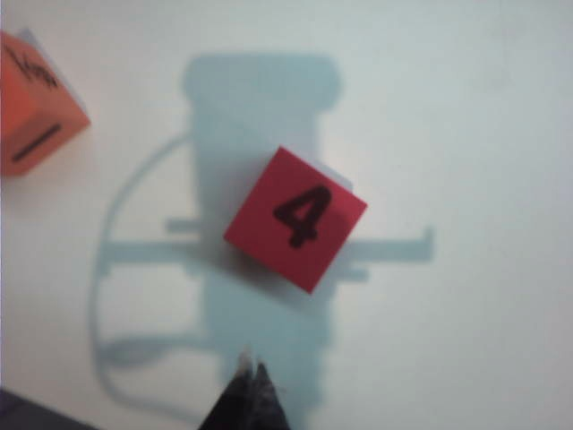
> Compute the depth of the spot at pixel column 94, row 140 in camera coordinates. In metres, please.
0.234 metres.
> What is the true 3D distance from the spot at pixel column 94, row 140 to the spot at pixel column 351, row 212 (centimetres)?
15.3 centimetres.
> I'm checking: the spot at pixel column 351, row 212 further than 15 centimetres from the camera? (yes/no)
Yes.
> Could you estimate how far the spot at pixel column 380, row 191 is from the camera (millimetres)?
241 millimetres.
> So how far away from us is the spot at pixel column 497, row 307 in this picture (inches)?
9.8 inches.
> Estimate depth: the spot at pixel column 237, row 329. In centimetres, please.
24.7 centimetres.
